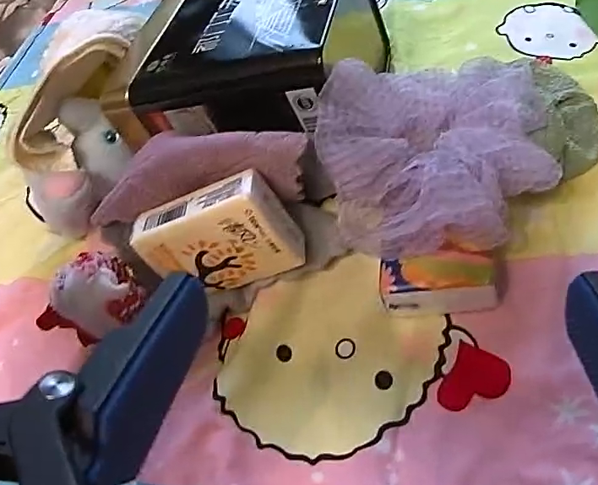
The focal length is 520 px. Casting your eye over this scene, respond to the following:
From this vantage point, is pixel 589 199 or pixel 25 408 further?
pixel 589 199

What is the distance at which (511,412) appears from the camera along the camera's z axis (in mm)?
198

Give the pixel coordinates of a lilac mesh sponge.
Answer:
(434, 146)

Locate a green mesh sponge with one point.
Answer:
(569, 121)

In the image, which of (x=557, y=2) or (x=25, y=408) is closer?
(x=25, y=408)

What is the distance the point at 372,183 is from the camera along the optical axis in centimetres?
22.3

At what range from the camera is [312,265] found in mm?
268

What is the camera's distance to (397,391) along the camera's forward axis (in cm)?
22.2

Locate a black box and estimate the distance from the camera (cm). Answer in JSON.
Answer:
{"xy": [265, 36], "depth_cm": 24.7}

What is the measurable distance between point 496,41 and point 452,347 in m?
0.222

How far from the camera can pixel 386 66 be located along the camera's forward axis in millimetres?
337

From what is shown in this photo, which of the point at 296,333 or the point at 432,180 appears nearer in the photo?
the point at 432,180

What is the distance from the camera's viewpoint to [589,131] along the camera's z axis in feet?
0.789

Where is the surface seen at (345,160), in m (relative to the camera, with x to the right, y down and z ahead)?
(0.020, -0.035, 0.220)

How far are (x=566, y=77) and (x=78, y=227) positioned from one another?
0.318 metres

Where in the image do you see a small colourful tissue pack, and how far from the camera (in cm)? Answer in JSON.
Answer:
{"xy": [438, 281], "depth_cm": 21.8}

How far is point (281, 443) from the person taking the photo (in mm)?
226

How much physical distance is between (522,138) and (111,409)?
192mm

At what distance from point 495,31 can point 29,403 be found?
0.358 meters

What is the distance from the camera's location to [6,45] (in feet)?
2.323

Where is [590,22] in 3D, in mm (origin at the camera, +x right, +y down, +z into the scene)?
(200, -149, 294)
